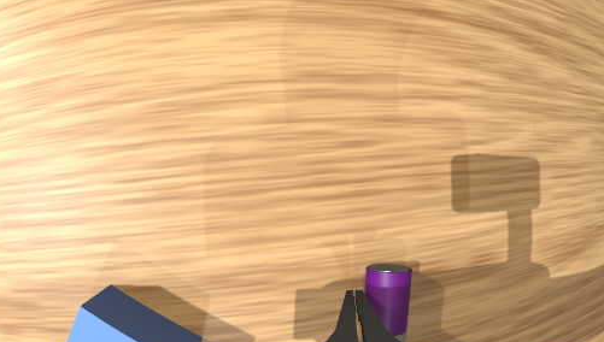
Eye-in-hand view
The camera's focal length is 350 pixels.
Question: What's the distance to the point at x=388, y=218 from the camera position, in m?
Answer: 0.163

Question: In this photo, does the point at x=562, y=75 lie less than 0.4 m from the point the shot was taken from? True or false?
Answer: true

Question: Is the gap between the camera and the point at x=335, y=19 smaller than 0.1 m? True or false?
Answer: false

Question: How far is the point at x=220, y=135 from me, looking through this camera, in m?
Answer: 0.153

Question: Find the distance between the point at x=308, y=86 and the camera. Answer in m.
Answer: 0.161

